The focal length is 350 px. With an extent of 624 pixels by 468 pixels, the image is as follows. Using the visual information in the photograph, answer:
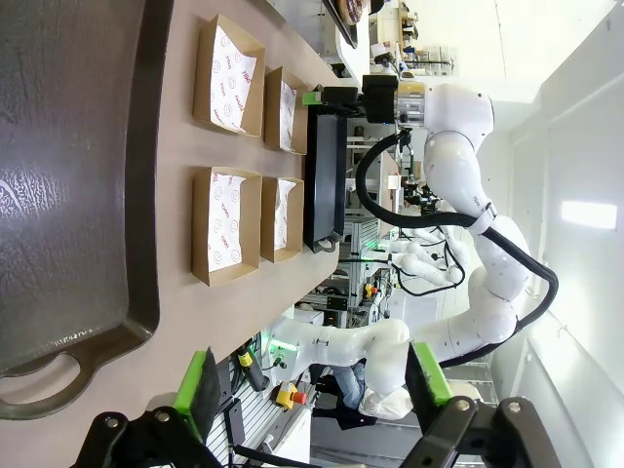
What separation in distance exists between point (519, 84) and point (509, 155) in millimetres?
1017

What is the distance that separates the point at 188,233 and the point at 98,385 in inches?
8.12

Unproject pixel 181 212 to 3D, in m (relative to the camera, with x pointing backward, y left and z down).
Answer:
(-0.392, 0.150, -0.031)

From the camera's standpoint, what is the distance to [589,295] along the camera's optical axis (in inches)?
86.19

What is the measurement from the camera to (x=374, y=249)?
2852mm

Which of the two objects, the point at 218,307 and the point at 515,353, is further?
the point at 515,353

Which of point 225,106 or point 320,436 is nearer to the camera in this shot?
point 225,106

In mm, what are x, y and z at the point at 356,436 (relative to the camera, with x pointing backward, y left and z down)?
(-3435, -494, 2159)

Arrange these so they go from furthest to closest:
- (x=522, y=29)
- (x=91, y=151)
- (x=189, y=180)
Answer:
(x=522, y=29) → (x=189, y=180) → (x=91, y=151)

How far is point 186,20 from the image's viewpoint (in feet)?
1.150

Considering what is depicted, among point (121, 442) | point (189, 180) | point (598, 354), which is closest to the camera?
point (121, 442)

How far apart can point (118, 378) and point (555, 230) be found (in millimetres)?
3752

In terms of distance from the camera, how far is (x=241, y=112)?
0.496 meters

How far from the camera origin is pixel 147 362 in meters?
0.342

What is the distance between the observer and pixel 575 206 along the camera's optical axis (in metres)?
2.501

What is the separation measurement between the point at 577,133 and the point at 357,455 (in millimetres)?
3950

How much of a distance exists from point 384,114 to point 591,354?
2.710 metres

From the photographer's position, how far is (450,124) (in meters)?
0.560

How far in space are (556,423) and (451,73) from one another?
4369 millimetres

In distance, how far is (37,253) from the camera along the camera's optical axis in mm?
215

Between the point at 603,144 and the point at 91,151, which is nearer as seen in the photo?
the point at 91,151

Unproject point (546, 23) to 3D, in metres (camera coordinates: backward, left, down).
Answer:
(-3.093, -2.933, -2.682)

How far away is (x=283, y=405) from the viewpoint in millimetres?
1063
